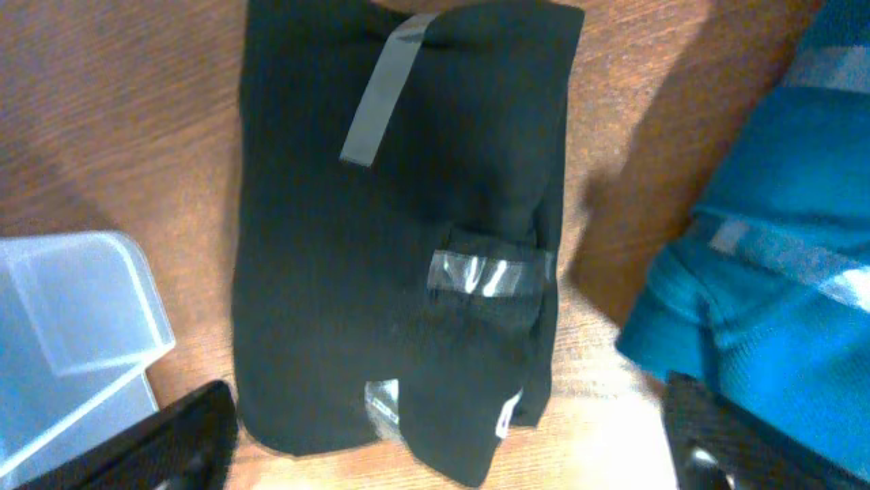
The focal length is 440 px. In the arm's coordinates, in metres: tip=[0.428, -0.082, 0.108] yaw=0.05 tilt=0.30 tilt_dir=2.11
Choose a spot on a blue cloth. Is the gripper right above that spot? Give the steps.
Blue cloth: at (729, 325)
Where the gripper would land: (459, 309)
Offset right in the picture ~ 0.092 m
Offset up in the picture ~ -0.001 m
Picture right, in the arm's axes = (cos(yaw), sin(yaw)) = (cos(0.05), sin(0.05)) = (0.999, 0.050)
Picture up, in the arm's axes = (-sin(yaw), cos(yaw)) = (-0.050, 0.999)
Move = offset right * picture right + offset up * picture up = 0.092 * (0.999, 0.050) + (-0.001) * (-0.050, 0.999) = (0.092, 0.004) m
Target = tip + move = (0.428, -0.082) + (0.092, 0.004) = (0.520, -0.078) m
Length of the move = sqrt(0.092**2 + 0.004**2) = 0.092 m
Lined up (within 0.02 m)? 0.092 >= 0.02, so no
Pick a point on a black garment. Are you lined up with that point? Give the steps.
Black garment: at (343, 321)
Where the gripper would land: (459, 309)
Offset right in the picture ~ -0.044 m
Offset up in the picture ~ -0.007 m
Picture right, in the arm's axes = (cos(yaw), sin(yaw)) = (cos(0.05), sin(0.05)) = (0.999, 0.050)
Picture up, in the arm's axes = (-sin(yaw), cos(yaw)) = (-0.050, 0.999)
Move = offset right * picture right + offset up * picture up = -0.044 * (0.999, 0.050) + (-0.007) * (-0.050, 0.999) = (-0.044, -0.009) m
Target = tip + move = (0.428, -0.082) + (-0.044, -0.009) = (0.384, -0.091) m
Length of the move = sqrt((-0.044)**2 + (-0.009)**2) = 0.045 m
Lined up (within 0.02 m)? 0.045 >= 0.02, so no
